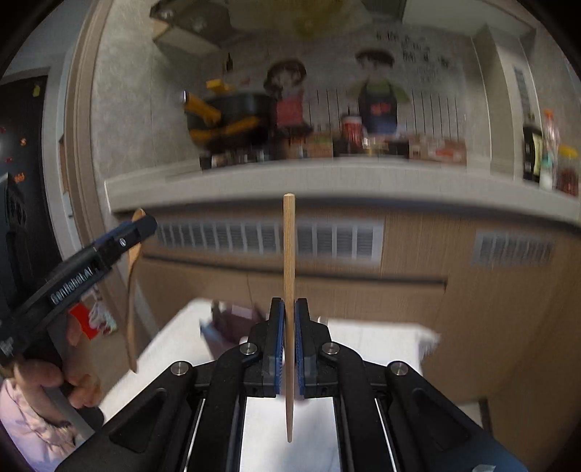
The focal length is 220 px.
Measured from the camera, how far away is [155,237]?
56.5 cm

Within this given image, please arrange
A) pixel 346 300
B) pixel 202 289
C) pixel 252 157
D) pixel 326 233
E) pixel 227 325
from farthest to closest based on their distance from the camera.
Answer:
pixel 252 157
pixel 202 289
pixel 346 300
pixel 326 233
pixel 227 325

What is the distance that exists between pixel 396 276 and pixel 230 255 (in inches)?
14.16

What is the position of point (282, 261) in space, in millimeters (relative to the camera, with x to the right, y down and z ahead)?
(-14, 30, 461)

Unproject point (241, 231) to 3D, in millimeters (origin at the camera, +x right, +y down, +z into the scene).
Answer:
(-101, -31, 465)

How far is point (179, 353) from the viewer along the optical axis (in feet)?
1.289

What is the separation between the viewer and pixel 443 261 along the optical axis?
1.162ft

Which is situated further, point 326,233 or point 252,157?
point 252,157

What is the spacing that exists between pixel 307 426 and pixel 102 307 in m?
1.741

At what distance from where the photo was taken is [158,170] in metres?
0.752

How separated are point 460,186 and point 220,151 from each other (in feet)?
2.065

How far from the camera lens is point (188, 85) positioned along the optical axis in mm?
802

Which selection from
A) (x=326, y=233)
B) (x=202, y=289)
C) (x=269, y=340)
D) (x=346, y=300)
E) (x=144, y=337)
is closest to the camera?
(x=269, y=340)

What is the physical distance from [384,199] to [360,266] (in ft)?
0.449

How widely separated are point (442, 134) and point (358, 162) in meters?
0.705

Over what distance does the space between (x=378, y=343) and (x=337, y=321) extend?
109mm

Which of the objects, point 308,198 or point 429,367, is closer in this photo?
point 308,198

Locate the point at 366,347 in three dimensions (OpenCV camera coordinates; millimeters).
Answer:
(151, 198, 389)

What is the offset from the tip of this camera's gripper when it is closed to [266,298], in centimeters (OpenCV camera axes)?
(-5.4, 8.5, 38.7)

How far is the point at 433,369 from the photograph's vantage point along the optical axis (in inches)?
17.88

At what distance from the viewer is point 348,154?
0.541m

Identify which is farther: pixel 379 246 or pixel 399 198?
pixel 379 246

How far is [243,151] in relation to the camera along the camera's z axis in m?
0.641

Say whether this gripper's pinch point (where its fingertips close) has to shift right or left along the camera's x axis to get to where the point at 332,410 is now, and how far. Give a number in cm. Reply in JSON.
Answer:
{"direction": "right", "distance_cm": 6.7}

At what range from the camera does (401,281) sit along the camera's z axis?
0.406 meters

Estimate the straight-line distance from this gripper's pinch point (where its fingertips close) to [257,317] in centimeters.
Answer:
25.1

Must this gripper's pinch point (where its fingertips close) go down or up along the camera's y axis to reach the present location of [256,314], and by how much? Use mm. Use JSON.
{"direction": "down", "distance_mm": 80}
